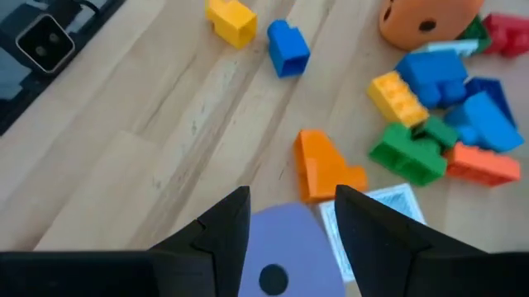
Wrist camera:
Input: Find: distance between gripper tips and the orange brick at (480, 166). Give it in centimeters.
Output: About 23.7 cm straight-line.
Input: How far does the hand have to reach forward to get level with the purple die? Give it in centimeters.
Output: About 2.9 cm, forward only.
Input: distance from fingertips to the green brick at (408, 156)? Give it in centimeters.
Output: It's 18.3 cm.
